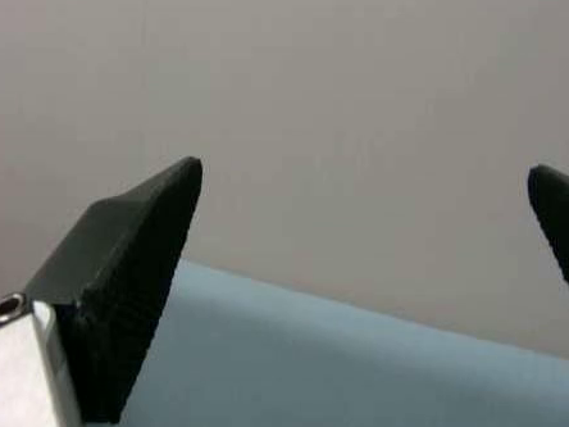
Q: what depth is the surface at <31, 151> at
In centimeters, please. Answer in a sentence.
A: The surface at <31, 151> lies at roughly 127.1 centimeters from the camera.
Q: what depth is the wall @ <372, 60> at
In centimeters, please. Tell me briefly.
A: The wall @ <372, 60> lies at roughly 82.3 centimeters from the camera.
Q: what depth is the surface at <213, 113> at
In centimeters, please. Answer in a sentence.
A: The surface at <213, 113> lies at roughly 101.3 centimeters from the camera.
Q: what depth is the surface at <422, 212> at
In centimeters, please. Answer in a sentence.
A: The surface at <422, 212> lies at roughly 80.5 centimeters from the camera.
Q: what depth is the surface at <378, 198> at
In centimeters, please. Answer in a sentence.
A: The surface at <378, 198> lies at roughly 84.3 centimeters from the camera.
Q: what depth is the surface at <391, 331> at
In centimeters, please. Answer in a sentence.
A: The surface at <391, 331> lies at roughly 76.4 centimeters from the camera.
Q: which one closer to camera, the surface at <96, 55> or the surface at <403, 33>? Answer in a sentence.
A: The surface at <96, 55> and the surface at <403, 33> differ in depth, and the closer of them is the surface at <403, 33>.
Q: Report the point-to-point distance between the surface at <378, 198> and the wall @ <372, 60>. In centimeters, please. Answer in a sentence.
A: A straight line from the surface at <378, 198> to the wall @ <372, 60> would be 21.1 centimeters long.
